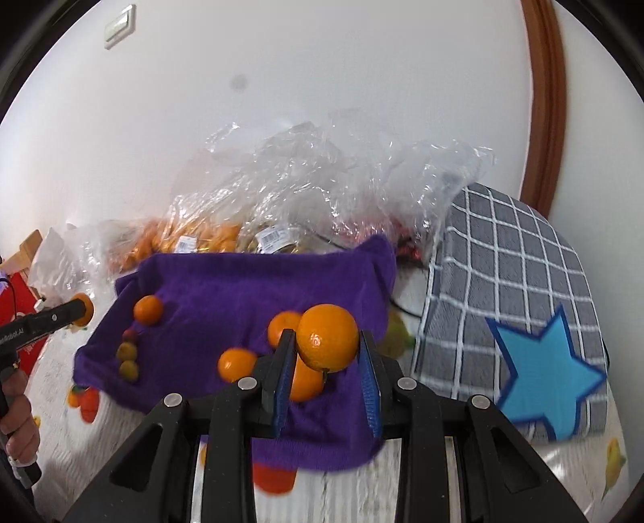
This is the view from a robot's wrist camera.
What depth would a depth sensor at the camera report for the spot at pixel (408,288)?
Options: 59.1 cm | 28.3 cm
28.3 cm

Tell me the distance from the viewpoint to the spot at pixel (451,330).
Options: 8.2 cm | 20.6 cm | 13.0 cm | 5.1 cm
20.6 cm

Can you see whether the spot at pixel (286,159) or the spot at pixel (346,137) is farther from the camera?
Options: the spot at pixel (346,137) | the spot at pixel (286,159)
the spot at pixel (286,159)

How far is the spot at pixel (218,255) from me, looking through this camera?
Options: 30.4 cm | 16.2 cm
30.4 cm

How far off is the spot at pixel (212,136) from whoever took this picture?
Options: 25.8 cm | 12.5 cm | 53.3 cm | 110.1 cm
25.8 cm

